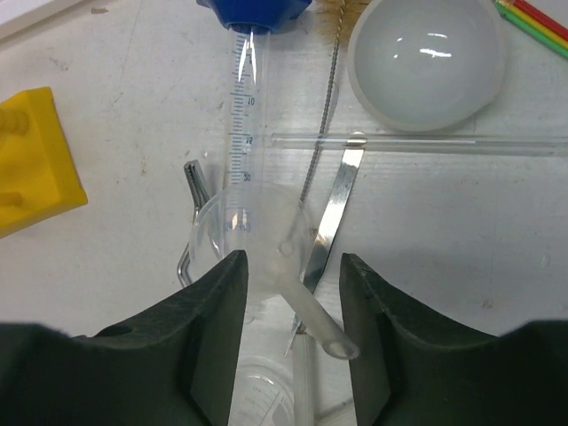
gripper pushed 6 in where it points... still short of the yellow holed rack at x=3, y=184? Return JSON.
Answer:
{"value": false}
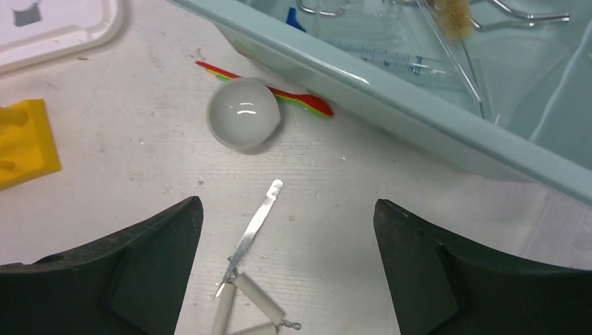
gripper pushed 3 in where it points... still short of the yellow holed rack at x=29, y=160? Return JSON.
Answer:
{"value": true}
